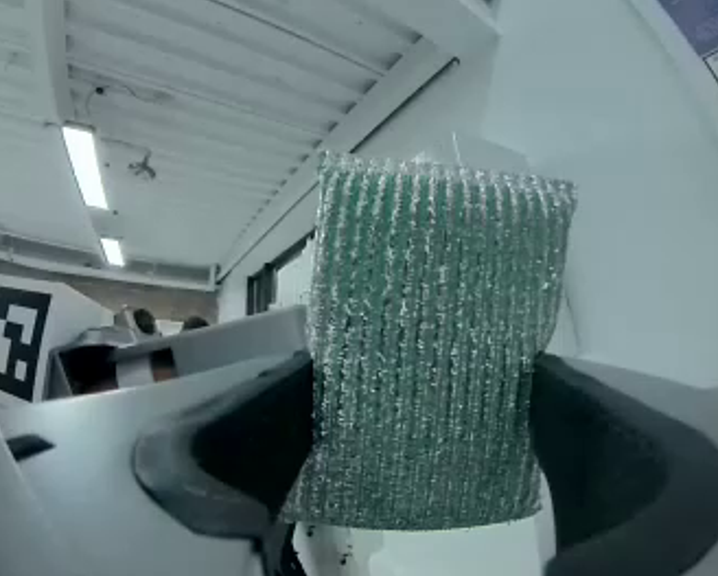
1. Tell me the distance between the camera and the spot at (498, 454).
10.9 cm.
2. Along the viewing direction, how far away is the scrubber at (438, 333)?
10.5 cm.
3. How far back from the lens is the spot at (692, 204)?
58.6 cm.
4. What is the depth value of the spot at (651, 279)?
70.0 cm.
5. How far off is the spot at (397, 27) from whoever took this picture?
130.4 cm.
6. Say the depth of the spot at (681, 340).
63.5 cm.
